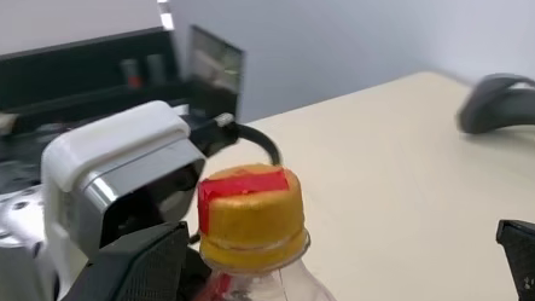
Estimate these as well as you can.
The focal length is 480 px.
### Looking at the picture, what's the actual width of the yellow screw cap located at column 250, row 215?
approximately 2.7 cm

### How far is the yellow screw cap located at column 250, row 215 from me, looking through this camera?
approximately 11.5 cm

